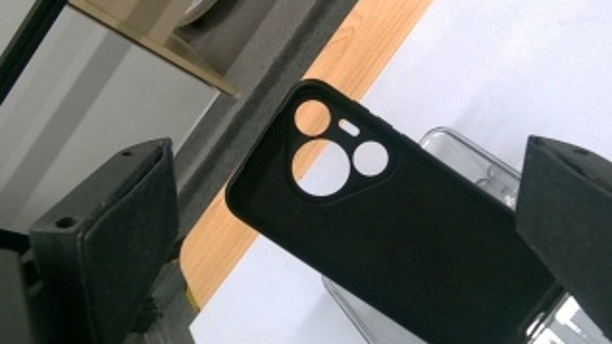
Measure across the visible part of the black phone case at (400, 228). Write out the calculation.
True span: about 16.5 cm
Opposite edges: (262, 137), (536, 319)
Span in pixels = sqrt((536 - 262)^2 + (319 - 137)^2) = 329 px
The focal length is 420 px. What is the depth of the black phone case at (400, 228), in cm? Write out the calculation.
Depth = focal length * true span / span in pixels = 420 * 16.5 / 329 = 21.1 cm
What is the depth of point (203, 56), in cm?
174.8
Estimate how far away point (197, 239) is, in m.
0.43
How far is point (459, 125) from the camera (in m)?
0.28
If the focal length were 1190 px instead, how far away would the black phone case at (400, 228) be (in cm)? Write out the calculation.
Depth = focal length * true span / span in pixels = 1190 * 16.5 / 329 = 59.7 cm
